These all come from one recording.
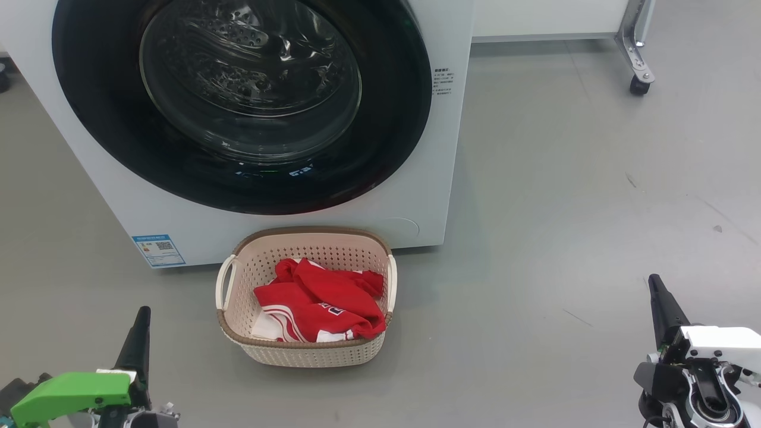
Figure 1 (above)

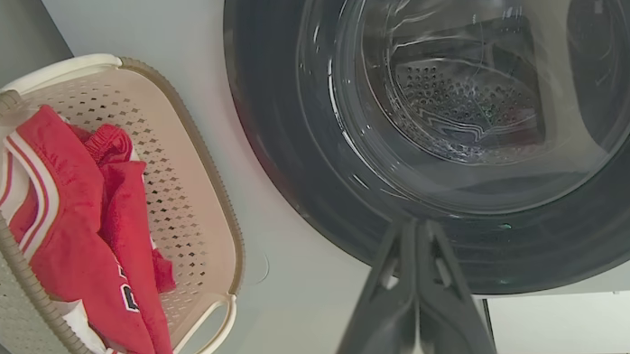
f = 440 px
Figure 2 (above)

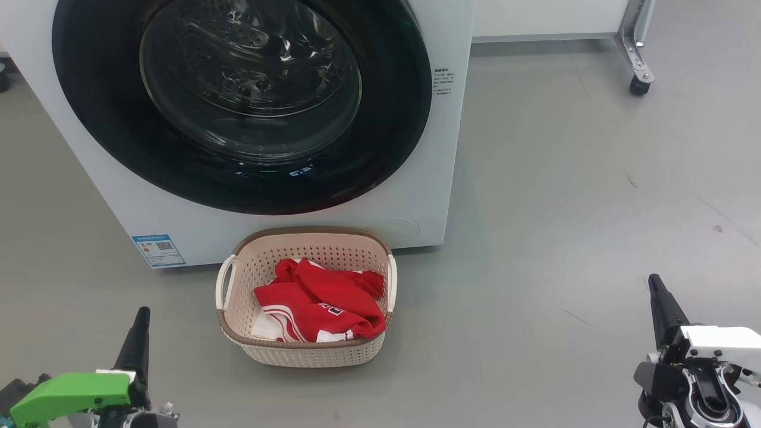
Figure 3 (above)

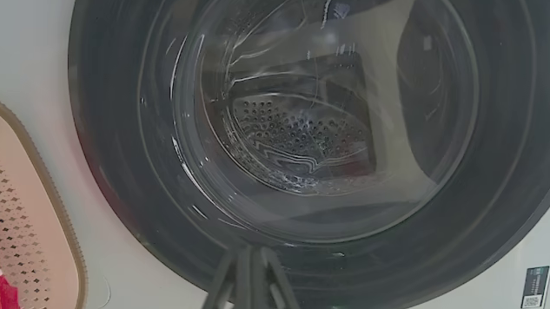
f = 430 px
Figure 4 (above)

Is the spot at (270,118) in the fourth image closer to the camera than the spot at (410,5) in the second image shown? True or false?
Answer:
False
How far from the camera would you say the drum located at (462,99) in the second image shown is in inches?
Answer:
16.6
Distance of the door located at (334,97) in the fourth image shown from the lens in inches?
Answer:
17.1
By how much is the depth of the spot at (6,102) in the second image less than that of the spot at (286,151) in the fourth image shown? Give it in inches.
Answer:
5.7
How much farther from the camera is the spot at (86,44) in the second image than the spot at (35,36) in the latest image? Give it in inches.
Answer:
3.7
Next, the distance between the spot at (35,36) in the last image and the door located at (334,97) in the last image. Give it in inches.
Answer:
11.6
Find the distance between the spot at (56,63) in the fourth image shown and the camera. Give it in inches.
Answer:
15.9
